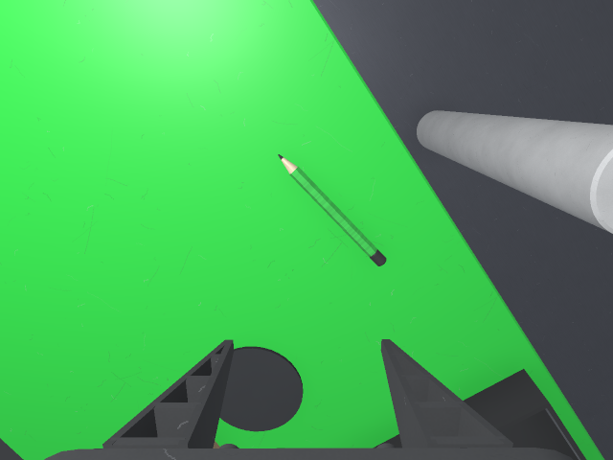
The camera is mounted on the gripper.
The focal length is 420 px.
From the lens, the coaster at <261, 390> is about 42.8 cm away.
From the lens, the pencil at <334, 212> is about 36.4 cm away.
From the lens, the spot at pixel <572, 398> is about 117.6 cm away.
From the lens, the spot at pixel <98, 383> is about 43.8 cm away.
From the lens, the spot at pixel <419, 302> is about 39.7 cm away.
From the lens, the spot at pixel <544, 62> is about 92.6 cm away.
